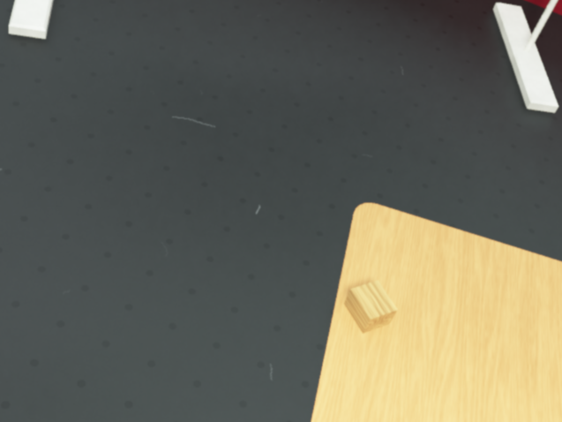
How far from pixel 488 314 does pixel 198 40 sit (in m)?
0.361

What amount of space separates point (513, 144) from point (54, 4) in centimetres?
44.0

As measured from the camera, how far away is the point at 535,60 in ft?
2.818

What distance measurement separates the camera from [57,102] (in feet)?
2.256

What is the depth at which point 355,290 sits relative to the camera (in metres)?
0.604

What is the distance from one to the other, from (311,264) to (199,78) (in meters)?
0.214

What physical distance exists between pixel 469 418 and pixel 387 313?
92mm

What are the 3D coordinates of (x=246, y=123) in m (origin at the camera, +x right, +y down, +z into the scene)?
(-0.029, -0.075, 0.721)

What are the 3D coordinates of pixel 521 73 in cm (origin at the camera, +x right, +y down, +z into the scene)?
(24.1, -13.7, 84.0)

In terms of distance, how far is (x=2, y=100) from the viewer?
26.61 inches

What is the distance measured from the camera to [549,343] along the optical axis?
635 mm

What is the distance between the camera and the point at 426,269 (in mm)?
657

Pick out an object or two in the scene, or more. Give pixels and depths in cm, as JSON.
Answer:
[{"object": "block", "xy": [370, 306], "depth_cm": 59.7}]

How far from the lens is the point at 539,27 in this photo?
84.2 centimetres

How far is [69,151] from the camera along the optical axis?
0.656m
